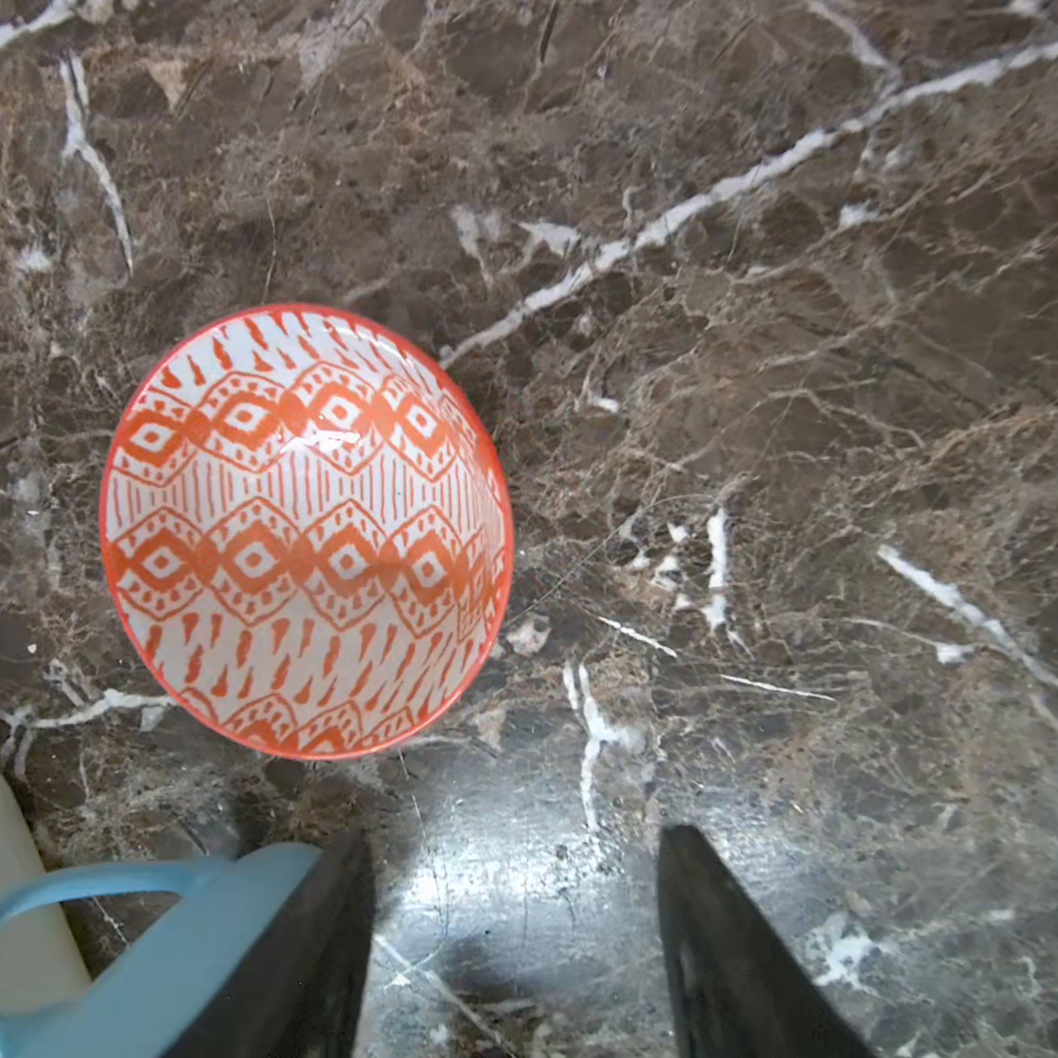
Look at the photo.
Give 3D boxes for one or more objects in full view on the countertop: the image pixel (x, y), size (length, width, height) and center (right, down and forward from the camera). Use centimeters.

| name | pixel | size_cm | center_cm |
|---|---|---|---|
| orange patterned bowl | [307, 529] | [11.7, 11.2, 5.2] | [-6.4, 0.0, 19.2] |

